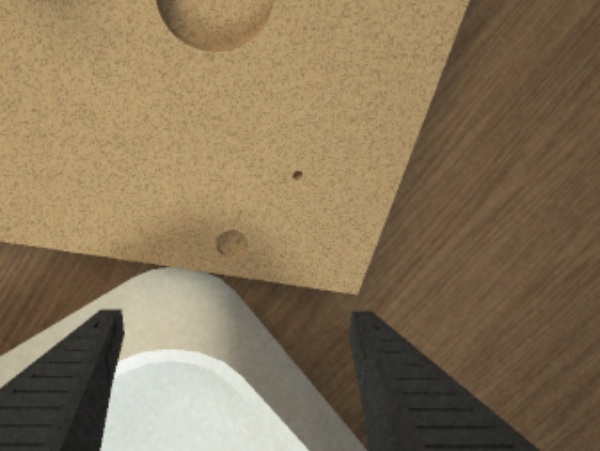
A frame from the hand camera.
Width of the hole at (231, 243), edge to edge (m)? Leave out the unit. 0.014
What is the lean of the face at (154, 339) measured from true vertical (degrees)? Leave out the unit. 0
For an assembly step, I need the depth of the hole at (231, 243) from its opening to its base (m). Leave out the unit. 0.003
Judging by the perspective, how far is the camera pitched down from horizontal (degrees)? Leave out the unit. 58
